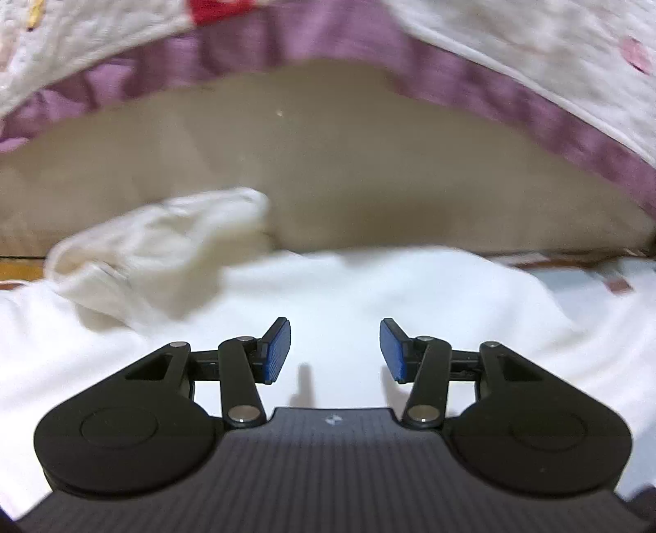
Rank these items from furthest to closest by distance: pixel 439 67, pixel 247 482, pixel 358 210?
1. pixel 358 210
2. pixel 439 67
3. pixel 247 482

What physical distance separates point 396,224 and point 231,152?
0.160m

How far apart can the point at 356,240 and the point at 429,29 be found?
0.195 meters

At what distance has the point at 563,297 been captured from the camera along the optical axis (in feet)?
0.920

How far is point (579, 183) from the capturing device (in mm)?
263

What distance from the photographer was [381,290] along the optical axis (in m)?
0.276

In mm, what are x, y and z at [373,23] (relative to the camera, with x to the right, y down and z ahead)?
(27, -150, 155)

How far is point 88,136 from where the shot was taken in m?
0.193

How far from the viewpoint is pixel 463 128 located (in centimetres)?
22.3

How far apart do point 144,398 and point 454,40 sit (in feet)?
0.846

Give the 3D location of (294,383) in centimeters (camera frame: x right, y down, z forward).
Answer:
(-2.7, 9.3, 21.0)

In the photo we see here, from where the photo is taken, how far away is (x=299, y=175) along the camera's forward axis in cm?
24.3

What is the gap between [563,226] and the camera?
11.91 inches

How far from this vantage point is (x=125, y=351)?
21.4cm

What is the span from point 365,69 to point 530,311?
0.878 feet

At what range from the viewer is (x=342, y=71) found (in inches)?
7.51

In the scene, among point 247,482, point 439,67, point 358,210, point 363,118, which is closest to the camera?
point 247,482

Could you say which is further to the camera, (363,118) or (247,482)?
(363,118)

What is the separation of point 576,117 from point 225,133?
31.1 cm

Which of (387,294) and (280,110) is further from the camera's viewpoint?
(387,294)

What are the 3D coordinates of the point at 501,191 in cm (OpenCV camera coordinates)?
(16.7, -6.3, 26.4)

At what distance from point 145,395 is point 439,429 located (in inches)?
2.81

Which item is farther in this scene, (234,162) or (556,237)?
(556,237)
